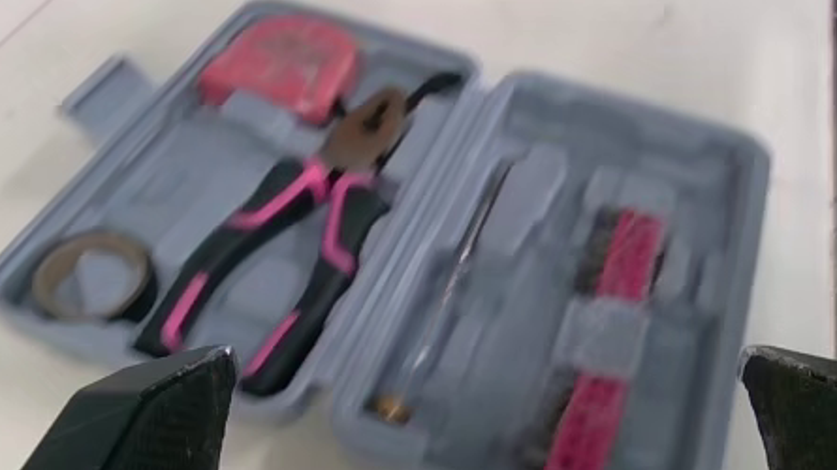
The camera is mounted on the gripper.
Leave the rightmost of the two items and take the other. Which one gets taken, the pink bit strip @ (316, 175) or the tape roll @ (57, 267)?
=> the tape roll
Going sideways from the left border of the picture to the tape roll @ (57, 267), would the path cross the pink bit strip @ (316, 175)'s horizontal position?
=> no
